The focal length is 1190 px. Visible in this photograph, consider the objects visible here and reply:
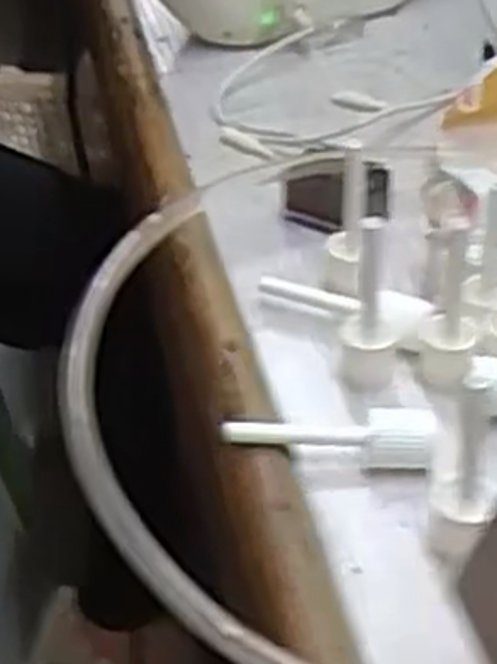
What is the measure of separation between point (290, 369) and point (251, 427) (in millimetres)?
53

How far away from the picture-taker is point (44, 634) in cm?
110.6

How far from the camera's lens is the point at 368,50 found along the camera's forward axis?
1.966 ft

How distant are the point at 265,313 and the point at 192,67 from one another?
0.190 m

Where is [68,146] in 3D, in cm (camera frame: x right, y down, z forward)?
(-14.6, -15.0, 96.0)

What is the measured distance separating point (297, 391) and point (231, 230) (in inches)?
3.77

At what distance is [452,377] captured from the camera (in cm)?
40.7

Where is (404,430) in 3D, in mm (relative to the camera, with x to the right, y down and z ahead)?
(49, 30, 378)

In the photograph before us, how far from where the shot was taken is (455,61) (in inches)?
23.55

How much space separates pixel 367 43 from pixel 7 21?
0.671 m

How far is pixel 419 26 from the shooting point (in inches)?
24.62

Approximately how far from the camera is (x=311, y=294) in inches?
17.14

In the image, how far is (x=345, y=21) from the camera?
0.610 meters

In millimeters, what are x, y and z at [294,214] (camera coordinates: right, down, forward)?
(19, -48, 488)

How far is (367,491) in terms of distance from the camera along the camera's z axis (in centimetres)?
38.3

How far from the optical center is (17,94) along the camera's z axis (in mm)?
924

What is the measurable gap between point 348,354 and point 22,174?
545 millimetres

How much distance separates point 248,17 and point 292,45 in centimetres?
2.6
